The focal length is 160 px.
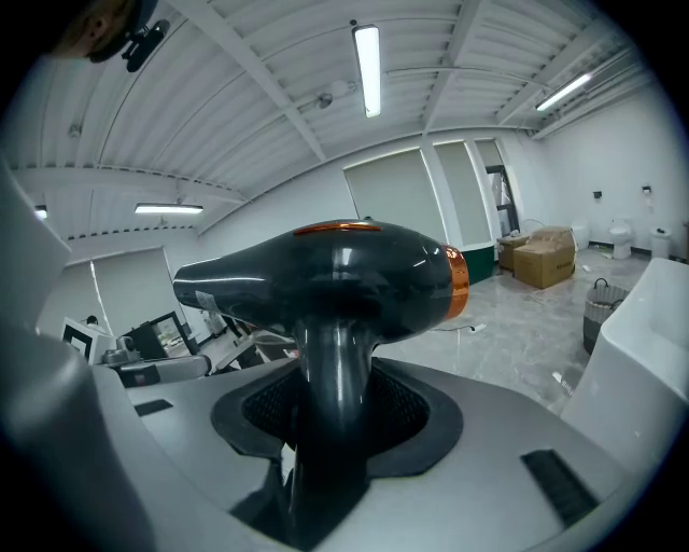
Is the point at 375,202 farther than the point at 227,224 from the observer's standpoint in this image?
No

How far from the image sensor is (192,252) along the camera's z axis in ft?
10.795

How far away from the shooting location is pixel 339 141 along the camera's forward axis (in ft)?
7.603

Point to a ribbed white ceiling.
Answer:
(269, 98)

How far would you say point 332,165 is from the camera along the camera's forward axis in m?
2.751

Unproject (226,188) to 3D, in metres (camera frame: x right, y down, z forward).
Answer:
(-2.156, -1.666, 2.442)

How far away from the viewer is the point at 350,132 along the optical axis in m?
2.112

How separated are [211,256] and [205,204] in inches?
57.20

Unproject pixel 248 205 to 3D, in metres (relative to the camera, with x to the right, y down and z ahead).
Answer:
(-2.083, -1.595, 3.150)

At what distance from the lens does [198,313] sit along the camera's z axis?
3.141 metres

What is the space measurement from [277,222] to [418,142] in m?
3.193

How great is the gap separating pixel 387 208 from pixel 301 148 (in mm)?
1813

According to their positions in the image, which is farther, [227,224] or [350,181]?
[227,224]

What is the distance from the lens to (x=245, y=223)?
3249mm

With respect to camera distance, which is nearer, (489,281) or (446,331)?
(446,331)

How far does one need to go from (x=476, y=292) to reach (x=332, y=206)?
9.147ft

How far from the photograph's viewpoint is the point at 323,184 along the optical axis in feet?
9.385

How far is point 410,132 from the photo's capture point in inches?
83.95
